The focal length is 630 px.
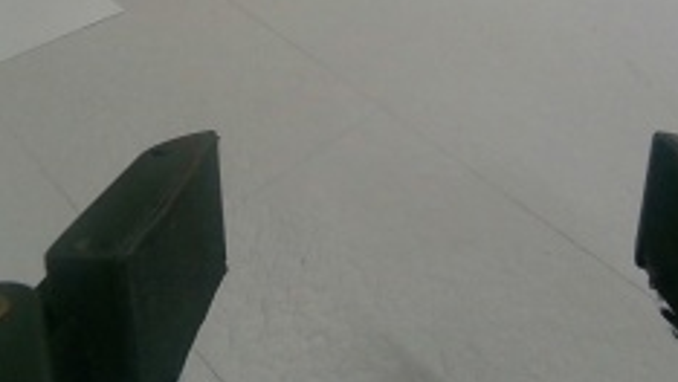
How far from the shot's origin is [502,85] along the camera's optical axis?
21.3 cm

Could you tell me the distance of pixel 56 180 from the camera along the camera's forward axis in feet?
0.593

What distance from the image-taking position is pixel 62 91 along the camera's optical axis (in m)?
0.204

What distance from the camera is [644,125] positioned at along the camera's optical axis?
0.203 metres

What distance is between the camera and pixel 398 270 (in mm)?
165

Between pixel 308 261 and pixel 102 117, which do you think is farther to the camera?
pixel 102 117

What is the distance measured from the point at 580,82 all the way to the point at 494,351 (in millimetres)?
111

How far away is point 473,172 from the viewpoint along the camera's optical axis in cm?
18.7

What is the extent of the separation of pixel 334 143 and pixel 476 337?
0.238 ft

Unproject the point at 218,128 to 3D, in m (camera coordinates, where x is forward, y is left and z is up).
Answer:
(0.196, 0.037, 0.020)

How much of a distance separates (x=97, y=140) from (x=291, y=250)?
7.0 cm

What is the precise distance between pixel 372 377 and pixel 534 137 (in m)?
0.096

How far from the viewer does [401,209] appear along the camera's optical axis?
178 mm

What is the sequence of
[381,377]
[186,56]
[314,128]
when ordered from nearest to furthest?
1. [381,377]
2. [314,128]
3. [186,56]

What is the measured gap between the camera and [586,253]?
0.170 m

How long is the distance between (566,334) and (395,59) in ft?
0.364

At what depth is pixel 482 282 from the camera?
0.535 ft

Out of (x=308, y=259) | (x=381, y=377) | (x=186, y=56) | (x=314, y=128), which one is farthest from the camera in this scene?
(x=186, y=56)

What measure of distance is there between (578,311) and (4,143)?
0.167 metres

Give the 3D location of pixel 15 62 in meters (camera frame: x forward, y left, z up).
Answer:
(0.212, 0.107, 0.043)

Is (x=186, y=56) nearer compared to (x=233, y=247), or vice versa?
(x=233, y=247)

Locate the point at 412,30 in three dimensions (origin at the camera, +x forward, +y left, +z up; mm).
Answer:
(231, -28, 60)

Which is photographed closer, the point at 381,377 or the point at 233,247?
the point at 381,377
